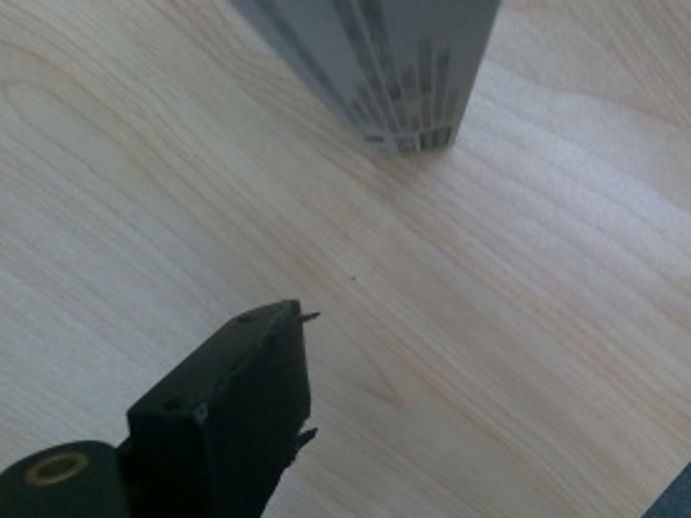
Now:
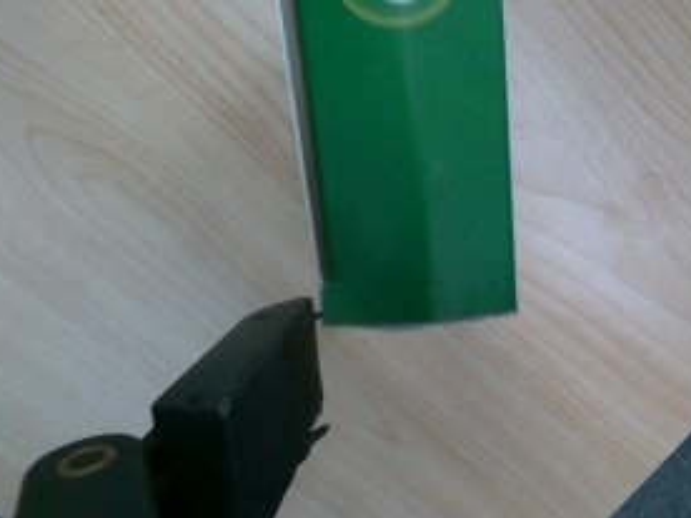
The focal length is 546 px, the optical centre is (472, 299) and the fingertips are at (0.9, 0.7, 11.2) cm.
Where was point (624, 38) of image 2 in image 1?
out of view
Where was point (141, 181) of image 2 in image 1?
[73, 85]
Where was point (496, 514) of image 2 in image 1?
[523, 491]
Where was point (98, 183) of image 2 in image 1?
[22, 90]
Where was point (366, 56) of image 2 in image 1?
out of view
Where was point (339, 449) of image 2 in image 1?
[330, 415]
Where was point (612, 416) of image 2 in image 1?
[659, 366]
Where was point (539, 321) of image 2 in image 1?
[565, 249]
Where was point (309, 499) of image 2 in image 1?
[297, 479]
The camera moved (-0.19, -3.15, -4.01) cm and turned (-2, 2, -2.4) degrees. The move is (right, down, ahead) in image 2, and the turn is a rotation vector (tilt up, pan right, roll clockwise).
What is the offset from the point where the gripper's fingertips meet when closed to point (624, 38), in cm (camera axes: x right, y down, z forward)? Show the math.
Same point in image 1: out of view, so can't triangulate
Estimated depth ≈ 20.9 cm
Right of the camera = (x - centre x) · depth / focal length = (624 - 472) · 20.9 / 546 = 5.8 cm
Down from the camera = (y - centre y) · depth / focal length = (38 - 299) · 20.9 / 546 = -10.0 cm
Offset = (right, down, depth) - fingertips = (5.8, -10.0, 20.9) - (0.9, 0.7, 11.2) = (4.9, -10.7, 9.7) cm
Is that point where the fingertips would close? no
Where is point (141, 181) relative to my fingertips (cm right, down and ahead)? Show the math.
Same point in image 1: (73, 85)
Lens distortion: small
With the camera's turn undone = (73, 85) rotated by (2, -2, 2.4) degrees = (47, 39)
Disparity in y = 39 - 181 = -142 px
Pixels from centre = 39 - 299 = -260 px
Depth = (focal length · move down - pixels from centre · move ahead) / disparity = (546 · (-3.15) - (-260) · (-4.01)) / (-142) = (-1719.9 - 1042.6) / (-142) = -2762.5 / (-142) = 19.5 cm
Right of the camera = (x - centre x) · depth / focal length = (141 - 472) · 19.5 / 546 = -11.8 cm
Down from the camera = (y - centre y) · depth / focal length = (181 - 299) · 19.5 / 546 = -4.2 cm
Offset = (right, down, depth) - fingertips = (-11.8, -4.2, 19.5) - (0.9, 0.7, 11.2) = (-12.7, -4.9, 8.3) cm
Is that point where the fingertips would close? no
